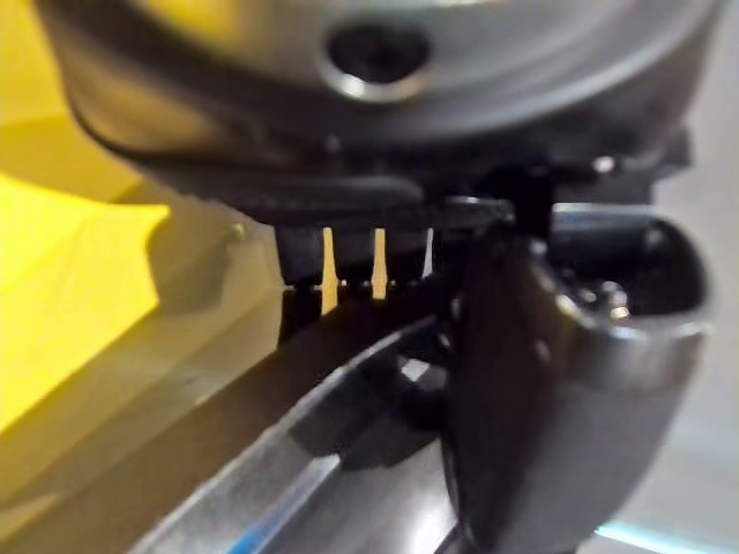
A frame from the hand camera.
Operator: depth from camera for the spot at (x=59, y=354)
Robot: 0.091 m
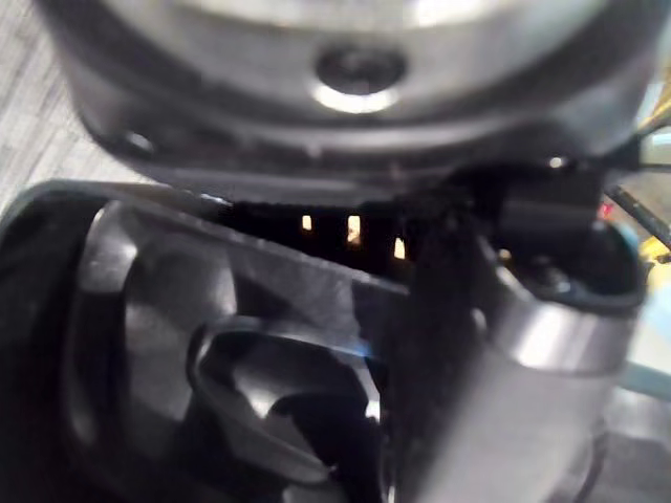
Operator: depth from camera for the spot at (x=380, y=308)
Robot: 0.114 m
